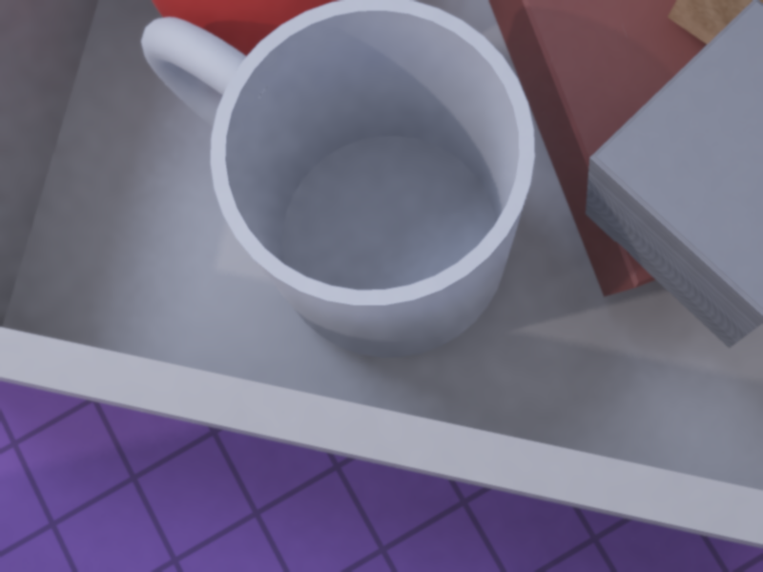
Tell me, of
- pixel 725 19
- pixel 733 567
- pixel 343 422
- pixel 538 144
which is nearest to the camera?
pixel 343 422

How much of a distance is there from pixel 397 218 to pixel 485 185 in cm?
2.6

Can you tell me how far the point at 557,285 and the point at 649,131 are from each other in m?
0.084

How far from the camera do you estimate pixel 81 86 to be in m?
0.287

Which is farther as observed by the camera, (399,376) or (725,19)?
(399,376)

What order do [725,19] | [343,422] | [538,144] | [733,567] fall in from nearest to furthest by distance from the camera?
[343,422] < [725,19] < [733,567] < [538,144]

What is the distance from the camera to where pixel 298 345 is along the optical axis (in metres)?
0.267

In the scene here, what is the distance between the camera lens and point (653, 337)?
10.32 inches

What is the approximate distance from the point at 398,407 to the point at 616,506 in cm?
8.8

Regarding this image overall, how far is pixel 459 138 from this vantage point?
255mm

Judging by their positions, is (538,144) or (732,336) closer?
(732,336)

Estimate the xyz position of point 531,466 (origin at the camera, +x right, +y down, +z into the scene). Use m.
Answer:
(0.029, 0.035, 0.187)

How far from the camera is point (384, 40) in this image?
0.215 m

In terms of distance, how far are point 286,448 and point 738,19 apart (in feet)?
0.508

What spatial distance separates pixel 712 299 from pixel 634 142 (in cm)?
3.7

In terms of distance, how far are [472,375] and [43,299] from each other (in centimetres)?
12.2

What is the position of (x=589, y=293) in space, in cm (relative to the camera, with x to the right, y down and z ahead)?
(5.7, 0.2, 26.6)

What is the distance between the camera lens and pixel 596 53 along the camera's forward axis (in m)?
0.232

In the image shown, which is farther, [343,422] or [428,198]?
[428,198]

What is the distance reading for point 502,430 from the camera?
0.259 m

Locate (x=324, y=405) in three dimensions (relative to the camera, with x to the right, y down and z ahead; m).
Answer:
(-0.011, 0.024, 0.191)

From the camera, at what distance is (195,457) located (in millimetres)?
266

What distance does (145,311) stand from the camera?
27.2cm
